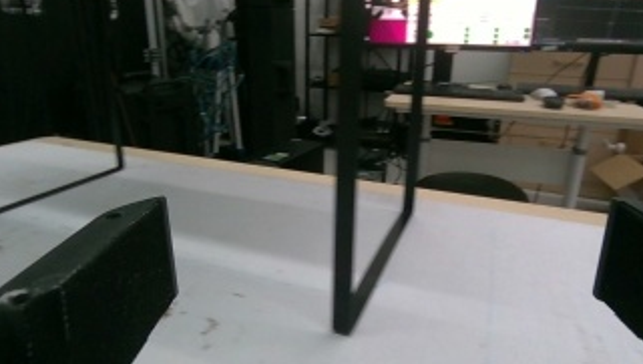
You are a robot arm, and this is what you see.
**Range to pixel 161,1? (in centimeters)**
254.1 centimeters.

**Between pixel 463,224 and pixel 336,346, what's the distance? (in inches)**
8.2 inches.

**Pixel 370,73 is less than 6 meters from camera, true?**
Yes.

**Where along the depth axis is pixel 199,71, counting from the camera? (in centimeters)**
239.1 centimeters.

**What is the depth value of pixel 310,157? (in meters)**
1.935 meters.

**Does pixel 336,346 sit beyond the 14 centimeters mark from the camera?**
Yes.

